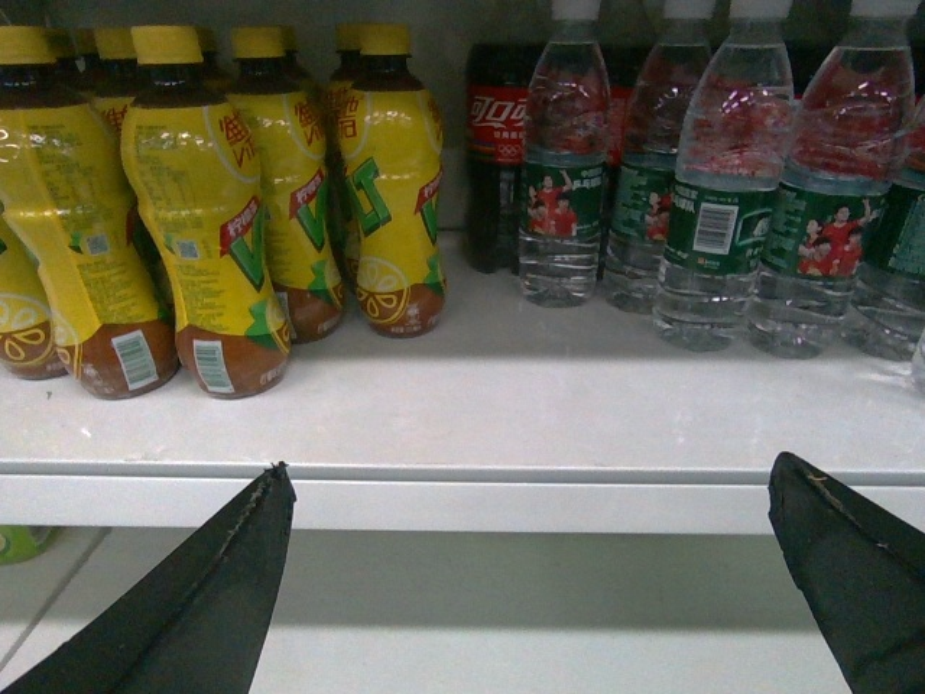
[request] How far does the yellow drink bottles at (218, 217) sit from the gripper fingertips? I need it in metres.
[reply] 0.267
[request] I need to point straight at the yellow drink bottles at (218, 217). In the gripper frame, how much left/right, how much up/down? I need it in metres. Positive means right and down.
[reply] [-0.141, 0.020]
